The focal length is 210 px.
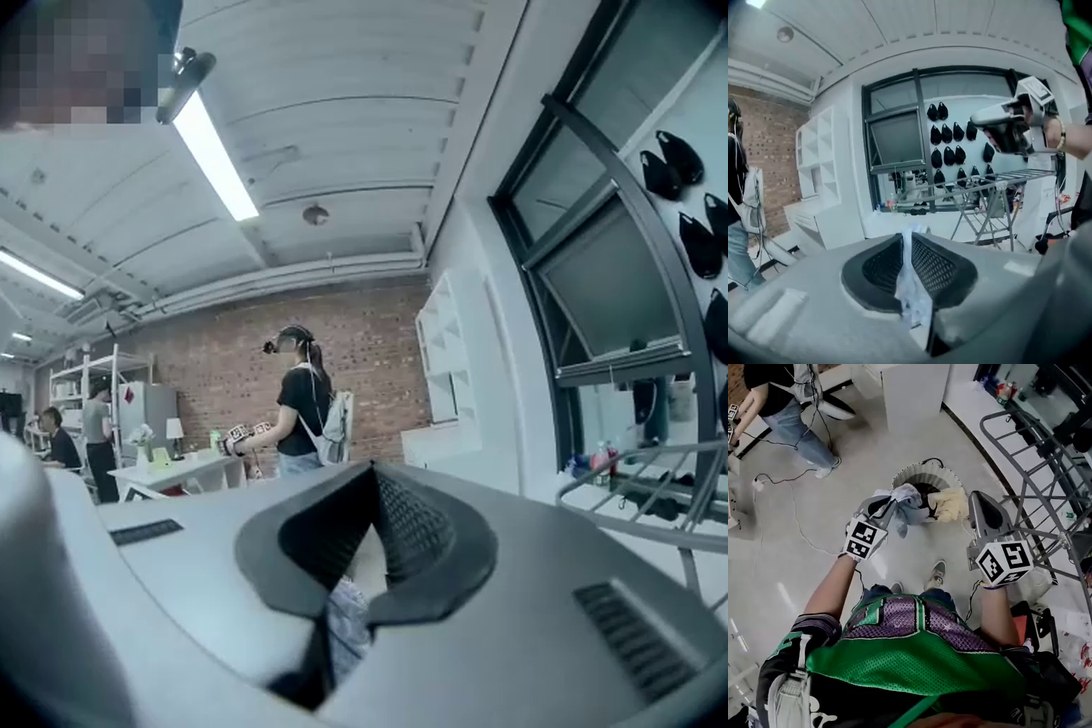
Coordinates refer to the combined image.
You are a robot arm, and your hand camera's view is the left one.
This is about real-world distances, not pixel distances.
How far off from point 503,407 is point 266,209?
2.545m

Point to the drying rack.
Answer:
[693, 496]

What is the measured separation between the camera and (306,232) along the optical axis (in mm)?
2084

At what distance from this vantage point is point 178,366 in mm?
2485

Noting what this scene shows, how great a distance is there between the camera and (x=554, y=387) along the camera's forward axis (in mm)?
1136

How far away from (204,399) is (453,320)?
9.705ft

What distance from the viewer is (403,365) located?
2.398 meters

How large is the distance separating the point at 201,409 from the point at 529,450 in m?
3.402

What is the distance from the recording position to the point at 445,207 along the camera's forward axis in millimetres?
1624

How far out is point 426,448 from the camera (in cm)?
142.2

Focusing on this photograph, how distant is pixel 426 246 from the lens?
7.268 ft

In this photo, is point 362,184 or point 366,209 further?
point 366,209

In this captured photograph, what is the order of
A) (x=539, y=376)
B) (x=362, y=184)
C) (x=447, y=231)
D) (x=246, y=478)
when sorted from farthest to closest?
(x=246, y=478) → (x=447, y=231) → (x=362, y=184) → (x=539, y=376)

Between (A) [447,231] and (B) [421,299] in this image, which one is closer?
(A) [447,231]

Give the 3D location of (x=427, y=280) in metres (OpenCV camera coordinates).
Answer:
(0.800, -1.057, 2.541)

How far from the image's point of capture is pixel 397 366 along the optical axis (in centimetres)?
240.0

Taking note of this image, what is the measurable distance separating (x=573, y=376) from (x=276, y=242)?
9.676ft

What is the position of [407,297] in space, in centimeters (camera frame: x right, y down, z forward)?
(52.7, -80.8, 251.1)
